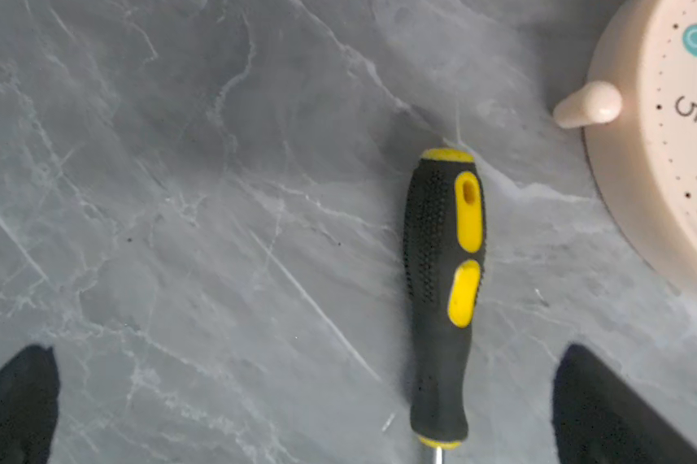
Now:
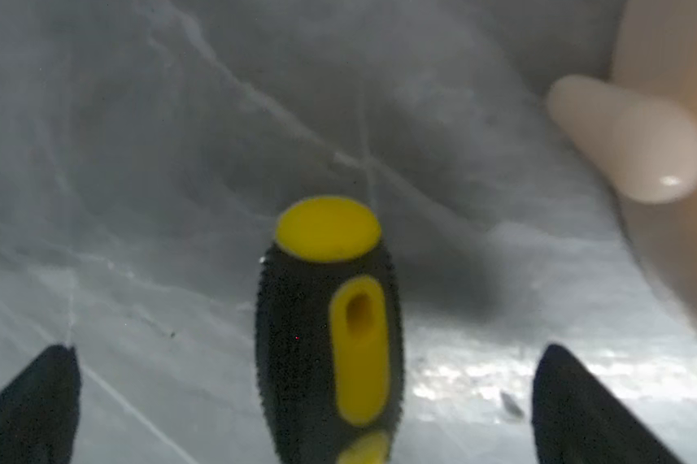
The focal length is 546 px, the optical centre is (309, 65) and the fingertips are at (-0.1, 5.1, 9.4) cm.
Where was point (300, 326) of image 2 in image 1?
[439, 192]
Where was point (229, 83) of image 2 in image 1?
[388, 97]
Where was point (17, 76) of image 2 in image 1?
[271, 84]
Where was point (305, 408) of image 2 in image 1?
[439, 238]
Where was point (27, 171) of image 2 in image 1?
[266, 137]
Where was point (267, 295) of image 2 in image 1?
[417, 181]
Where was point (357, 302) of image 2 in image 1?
[467, 185]
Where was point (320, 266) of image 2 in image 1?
[449, 162]
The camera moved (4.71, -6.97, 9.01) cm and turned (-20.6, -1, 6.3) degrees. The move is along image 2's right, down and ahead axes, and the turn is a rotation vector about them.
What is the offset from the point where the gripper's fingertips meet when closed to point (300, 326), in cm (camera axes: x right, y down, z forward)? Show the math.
Match in image 1: (439, 192)
Lens distortion: small
With the camera's turn undone = (439, 192) rotated by (20.6, 1, -6.3) degrees = (450, -22)
Shift in y = -22 - 326 = -348 px
Pixels from centre = -22 - 65 = -87 px
Depth = (focal length * move down - pixels from centre * move ahead) / shift = (546 * (-6.97) - (-87) * 9.01) / (-348) = (-3805.62 - (-783.87)) / (-348) = -3021.75 / (-348) = 8.7 cm
Right of the camera: about -0.1 cm
Down from the camera: about 3.9 cm
From the fingertips = (right, down, depth) - fingertips = (-0.1, 3.9, 8.7) - (-0.1, 5.1, 9.4) = (0.0, -1.2, -0.7) cm
Between the fingers? maybe
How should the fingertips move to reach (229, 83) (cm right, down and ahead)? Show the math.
Match in image 1: (388, 97)
Lens distortion: small
With the camera's turn undone = (388, 97) rotated by (20.6, 1, -6.3) degrees = (394, -114)
Shift in y = -114 - 83 = -197 px
Pixels from centre = -114 - 65 = -179 px
Depth = (focal length * move down - pixels from centre * move ahead) / shift = (546 * (-6.97) - (-179) * 9.01) / (-197) = (-3805.62 - (-1612.79)) / (-197) = -2192.83 / (-197) = 11.1 cm
Right of the camera = (x - centre x) * depth / focal length = (229 - 309) * 11.1 / 546 = -1.6 cm
Down from the camera = (y - centre y) * depth / focal length = (83 - 65) * 11.1 / 546 = 0.4 cm
From the fingertips = (right, down, depth) - fingertips = (-1.6, 0.4, 11.1) - (-0.1, 5.1, 9.4) = (-1.5, -4.7, 1.7) cm
Between the fingers? no
